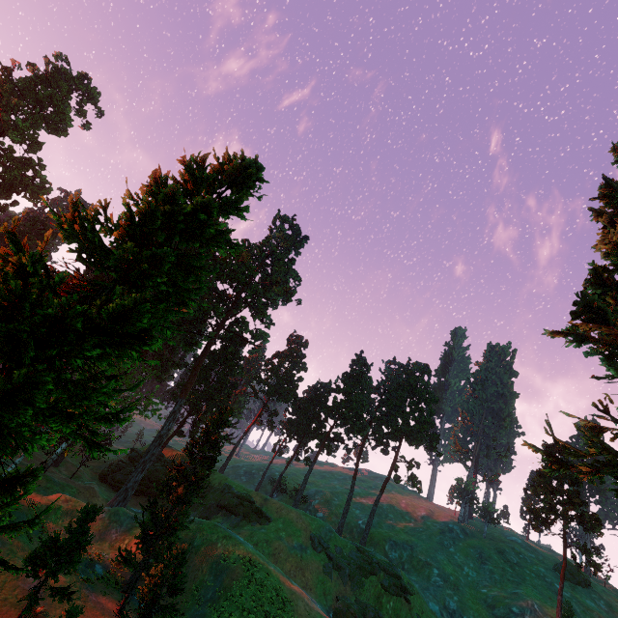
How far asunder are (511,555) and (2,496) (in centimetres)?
8024

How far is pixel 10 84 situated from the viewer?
50.9m

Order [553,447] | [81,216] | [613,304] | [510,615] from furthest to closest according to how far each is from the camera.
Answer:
1. [553,447]
2. [510,615]
3. [613,304]
4. [81,216]

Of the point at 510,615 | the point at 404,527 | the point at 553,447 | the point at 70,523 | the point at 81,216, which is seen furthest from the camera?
the point at 404,527

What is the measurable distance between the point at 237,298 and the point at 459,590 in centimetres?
5699

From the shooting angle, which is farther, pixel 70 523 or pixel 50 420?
pixel 70 523

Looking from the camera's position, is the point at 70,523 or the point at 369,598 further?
the point at 369,598

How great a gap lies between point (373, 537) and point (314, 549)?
2019cm

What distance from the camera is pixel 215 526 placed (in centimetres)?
3338

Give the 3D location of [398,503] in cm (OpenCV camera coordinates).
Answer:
(2088, 4549, 7225)

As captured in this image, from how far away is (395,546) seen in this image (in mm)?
54812

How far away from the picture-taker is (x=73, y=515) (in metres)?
30.2

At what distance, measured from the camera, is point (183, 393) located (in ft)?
139

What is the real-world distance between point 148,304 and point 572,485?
62.6 meters

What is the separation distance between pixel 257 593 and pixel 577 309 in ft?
146

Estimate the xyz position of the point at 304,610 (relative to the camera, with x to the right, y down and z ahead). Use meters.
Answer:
(-0.41, 28.47, 29.16)

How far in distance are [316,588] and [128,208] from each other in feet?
152

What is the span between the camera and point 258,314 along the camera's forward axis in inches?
2168

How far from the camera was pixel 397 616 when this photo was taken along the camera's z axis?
38.7 m

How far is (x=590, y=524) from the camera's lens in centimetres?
4053

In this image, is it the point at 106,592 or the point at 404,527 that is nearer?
the point at 106,592

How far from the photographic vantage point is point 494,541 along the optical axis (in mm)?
64312

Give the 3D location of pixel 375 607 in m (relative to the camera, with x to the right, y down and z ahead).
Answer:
(7.87, 35.54, 36.75)
